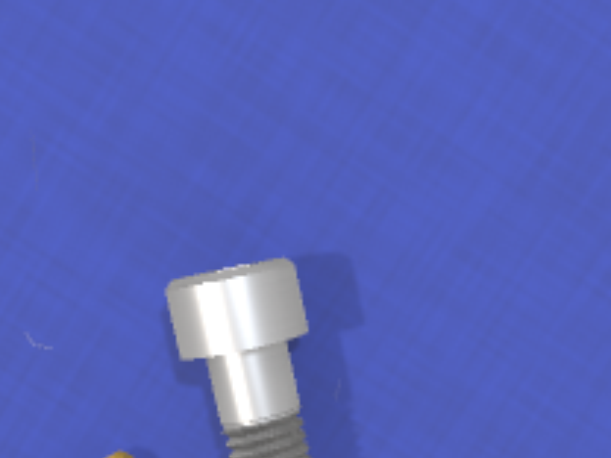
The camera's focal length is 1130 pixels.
Query: How much distance lies between the point at <412, 1> and the bolt located at <251, 377>, point to point?
Options: 12 cm | 8 cm
Result: 8 cm
Query: Work out how far the bolt located at <251, 377> is from the camera's viewpoint.
Options: 21 cm | 38 cm
Result: 21 cm
Query: How far away does the point at <412, 1> sit from the point where this was shot?
Options: 44 cm | 23 cm
Result: 23 cm
